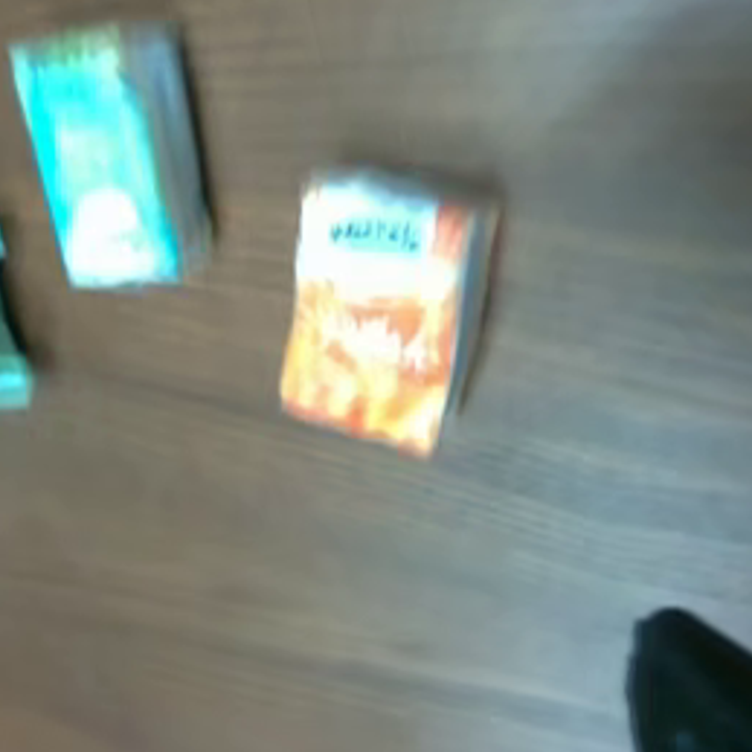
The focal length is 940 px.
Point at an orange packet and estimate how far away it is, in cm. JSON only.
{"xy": [393, 233], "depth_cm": 25.5}
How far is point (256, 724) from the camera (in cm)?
39.9
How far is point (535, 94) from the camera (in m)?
0.251
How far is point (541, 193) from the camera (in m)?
0.260
